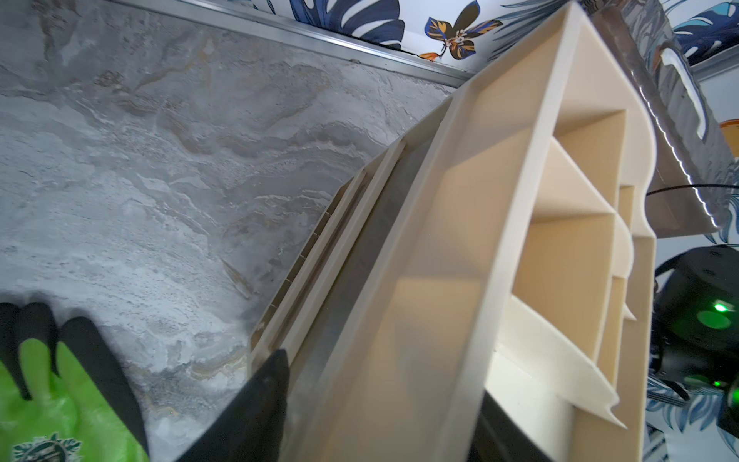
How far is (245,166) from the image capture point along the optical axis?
302 millimetres

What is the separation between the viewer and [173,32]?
28.9cm

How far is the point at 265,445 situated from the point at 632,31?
50.3 cm

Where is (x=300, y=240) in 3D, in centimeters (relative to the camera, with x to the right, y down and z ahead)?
(-7.8, 2.5, 31.6)

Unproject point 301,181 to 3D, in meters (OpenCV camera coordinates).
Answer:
(-0.078, -0.043, 0.326)

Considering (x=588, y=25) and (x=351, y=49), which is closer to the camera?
(x=588, y=25)

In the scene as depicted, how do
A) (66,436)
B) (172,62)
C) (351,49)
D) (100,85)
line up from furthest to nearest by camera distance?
(351,49) > (172,62) > (100,85) > (66,436)

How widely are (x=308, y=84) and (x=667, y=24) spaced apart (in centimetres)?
44.9

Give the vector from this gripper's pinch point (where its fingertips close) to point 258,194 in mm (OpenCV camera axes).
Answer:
(-123, -77, 208)

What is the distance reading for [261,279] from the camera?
0.294 meters

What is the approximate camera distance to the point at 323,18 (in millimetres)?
383

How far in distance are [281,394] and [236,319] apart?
0.761ft

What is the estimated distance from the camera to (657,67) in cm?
30.9

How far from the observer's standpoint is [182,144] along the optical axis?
0.279 meters

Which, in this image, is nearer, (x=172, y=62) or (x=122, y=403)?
(x=122, y=403)

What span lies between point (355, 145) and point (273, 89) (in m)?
0.123

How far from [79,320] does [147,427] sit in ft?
0.358

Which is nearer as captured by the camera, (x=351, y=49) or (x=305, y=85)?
(x=305, y=85)

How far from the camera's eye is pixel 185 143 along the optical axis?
0.280 metres

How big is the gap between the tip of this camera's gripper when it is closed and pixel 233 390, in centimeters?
25.1

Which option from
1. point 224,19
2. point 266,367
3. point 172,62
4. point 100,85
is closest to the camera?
point 266,367

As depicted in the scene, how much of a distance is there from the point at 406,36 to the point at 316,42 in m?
0.168

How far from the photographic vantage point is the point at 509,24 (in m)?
0.428

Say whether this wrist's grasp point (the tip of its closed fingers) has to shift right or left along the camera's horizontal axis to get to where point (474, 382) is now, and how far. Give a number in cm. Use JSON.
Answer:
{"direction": "right", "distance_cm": 2.7}

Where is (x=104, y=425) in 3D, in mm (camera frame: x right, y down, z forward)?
(-217, 163, 216)

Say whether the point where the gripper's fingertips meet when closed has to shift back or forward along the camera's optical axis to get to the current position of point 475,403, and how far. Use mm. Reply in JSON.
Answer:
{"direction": "back", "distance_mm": 34}

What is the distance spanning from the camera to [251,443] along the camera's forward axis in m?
0.066
